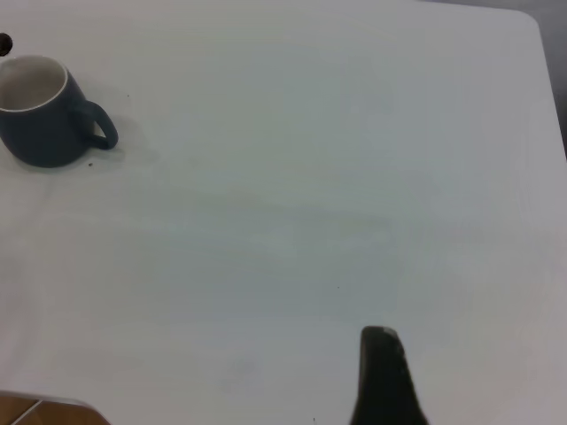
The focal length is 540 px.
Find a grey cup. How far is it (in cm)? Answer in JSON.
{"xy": [44, 111], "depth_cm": 49.8}
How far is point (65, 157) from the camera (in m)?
0.551
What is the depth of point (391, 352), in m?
0.110
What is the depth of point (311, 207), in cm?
53.5
